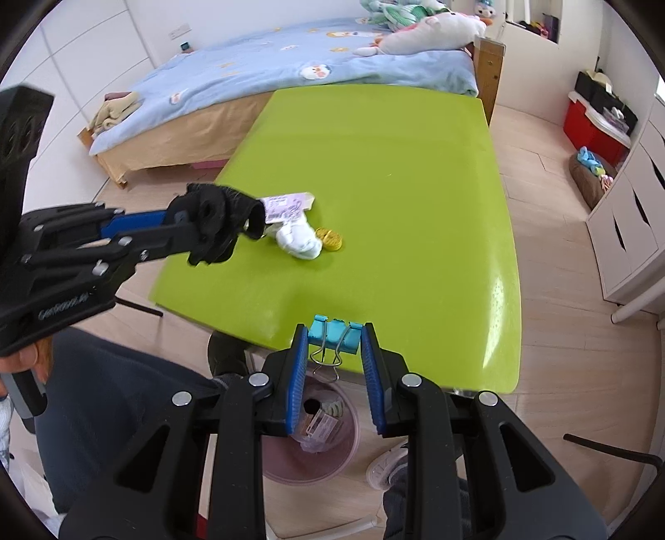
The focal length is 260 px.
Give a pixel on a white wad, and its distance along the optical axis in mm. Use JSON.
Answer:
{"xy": [299, 241], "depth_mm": 241}

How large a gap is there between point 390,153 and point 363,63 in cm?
35.7

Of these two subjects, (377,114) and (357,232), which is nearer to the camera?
(357,232)

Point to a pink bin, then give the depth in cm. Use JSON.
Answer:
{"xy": [316, 432], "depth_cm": 47.2}

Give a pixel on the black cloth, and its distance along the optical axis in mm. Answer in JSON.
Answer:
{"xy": [216, 216], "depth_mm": 131}

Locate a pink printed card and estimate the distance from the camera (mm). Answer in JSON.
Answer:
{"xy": [287, 206], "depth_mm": 271}

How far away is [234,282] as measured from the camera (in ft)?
0.915

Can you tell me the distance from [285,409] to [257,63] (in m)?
1.050

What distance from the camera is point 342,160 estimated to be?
0.351 m

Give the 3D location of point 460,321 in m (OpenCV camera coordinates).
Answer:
(0.125, 0.051, 0.223)

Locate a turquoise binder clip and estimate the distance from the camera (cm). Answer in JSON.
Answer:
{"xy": [333, 335], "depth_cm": 12.0}

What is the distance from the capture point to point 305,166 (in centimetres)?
35.5

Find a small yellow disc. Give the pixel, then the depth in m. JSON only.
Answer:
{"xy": [329, 240], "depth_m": 0.271}

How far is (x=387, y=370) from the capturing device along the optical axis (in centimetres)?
8.4

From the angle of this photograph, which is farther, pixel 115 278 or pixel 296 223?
pixel 296 223

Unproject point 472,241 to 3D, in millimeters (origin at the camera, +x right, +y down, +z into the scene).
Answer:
(162, -32, 262)

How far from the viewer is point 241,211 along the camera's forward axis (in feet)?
0.439

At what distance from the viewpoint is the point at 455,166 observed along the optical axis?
1.051ft

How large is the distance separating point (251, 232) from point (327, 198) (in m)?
0.184

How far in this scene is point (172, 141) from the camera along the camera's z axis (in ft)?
2.561

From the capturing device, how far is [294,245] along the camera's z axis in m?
0.241

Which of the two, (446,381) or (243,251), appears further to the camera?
(243,251)

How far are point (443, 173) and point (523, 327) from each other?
1.713 ft
